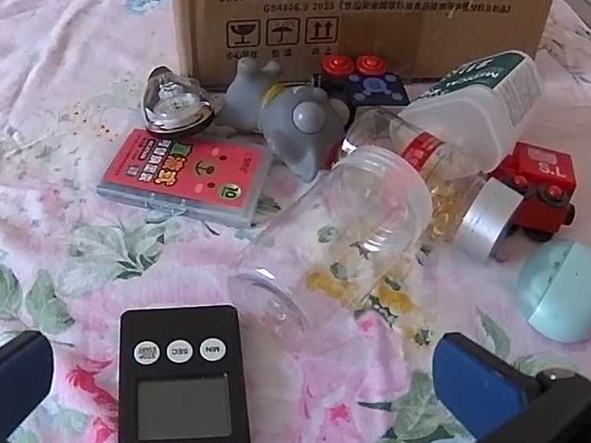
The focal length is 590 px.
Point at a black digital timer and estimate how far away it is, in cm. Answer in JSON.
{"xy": [183, 389], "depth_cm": 22.9}
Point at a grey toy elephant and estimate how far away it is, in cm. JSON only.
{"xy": [300, 127], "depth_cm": 29.6}
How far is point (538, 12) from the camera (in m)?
0.34
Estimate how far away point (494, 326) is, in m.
0.26
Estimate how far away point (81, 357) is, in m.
0.24
